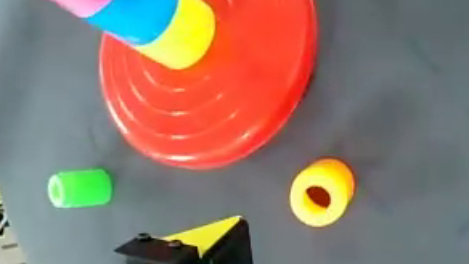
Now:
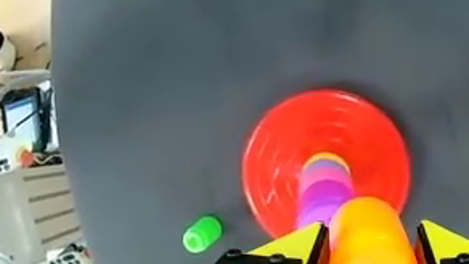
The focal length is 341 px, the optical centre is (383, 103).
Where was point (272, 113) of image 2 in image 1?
hidden
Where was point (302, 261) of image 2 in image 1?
on the gripper
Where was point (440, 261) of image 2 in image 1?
on the gripper
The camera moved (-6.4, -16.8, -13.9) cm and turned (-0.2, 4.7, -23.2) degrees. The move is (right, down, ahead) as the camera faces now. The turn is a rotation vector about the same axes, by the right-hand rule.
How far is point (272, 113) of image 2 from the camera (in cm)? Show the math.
Match in image 1: hidden, so can't triangulate
Depth by eye ≈ 32.0 cm
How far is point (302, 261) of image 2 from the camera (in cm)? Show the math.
Match in image 1: it moves with the camera, so can't triangulate
Depth by eye ≈ 9.6 cm
